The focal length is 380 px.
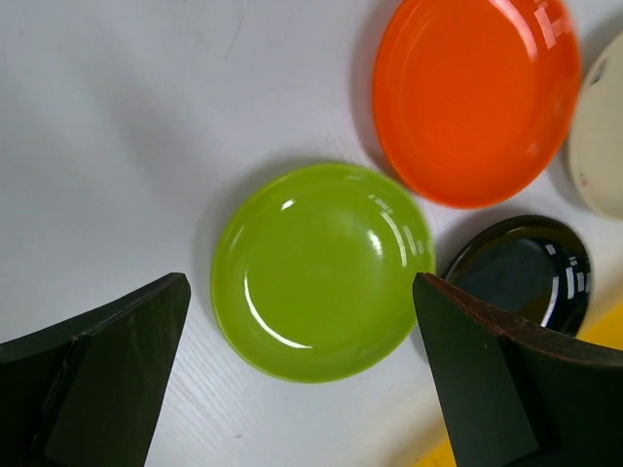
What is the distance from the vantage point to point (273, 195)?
23.2 cm

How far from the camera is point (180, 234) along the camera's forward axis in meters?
0.230

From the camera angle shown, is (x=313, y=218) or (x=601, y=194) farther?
(x=601, y=194)

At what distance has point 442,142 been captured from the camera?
25.4cm

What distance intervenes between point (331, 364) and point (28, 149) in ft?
0.742

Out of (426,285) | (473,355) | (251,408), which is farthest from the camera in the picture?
(251,408)

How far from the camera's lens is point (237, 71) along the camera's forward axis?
21.4 centimetres

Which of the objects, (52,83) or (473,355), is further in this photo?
(52,83)

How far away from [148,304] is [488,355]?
95 mm

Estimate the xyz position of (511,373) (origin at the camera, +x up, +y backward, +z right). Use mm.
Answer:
(-28, -78, 41)

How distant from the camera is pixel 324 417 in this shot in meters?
0.294

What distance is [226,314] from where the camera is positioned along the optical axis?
0.241 meters

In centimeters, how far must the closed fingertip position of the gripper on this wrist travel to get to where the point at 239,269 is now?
10.1

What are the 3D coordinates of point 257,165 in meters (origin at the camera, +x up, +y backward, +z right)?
(0.044, -0.230, -0.034)

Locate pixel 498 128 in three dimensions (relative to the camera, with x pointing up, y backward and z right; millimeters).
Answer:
(76, -262, 128)

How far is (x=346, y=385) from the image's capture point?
291mm

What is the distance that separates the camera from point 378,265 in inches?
10.51

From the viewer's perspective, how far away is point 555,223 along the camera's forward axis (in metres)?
0.279

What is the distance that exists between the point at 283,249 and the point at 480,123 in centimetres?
15.8

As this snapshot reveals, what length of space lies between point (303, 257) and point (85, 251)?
0.130m

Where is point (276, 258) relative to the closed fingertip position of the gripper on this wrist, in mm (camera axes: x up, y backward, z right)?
(4, -98, -18)

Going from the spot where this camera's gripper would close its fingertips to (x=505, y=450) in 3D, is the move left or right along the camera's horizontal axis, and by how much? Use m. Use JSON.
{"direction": "right", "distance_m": 0.047}

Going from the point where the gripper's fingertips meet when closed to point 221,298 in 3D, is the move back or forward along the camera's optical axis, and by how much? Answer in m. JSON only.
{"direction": "forward", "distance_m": 0.088}

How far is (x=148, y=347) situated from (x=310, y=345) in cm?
16.8

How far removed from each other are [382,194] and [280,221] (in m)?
0.068

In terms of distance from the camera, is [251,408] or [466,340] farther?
[251,408]

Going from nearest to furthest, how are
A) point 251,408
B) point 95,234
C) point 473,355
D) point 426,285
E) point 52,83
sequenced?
point 473,355, point 426,285, point 52,83, point 95,234, point 251,408
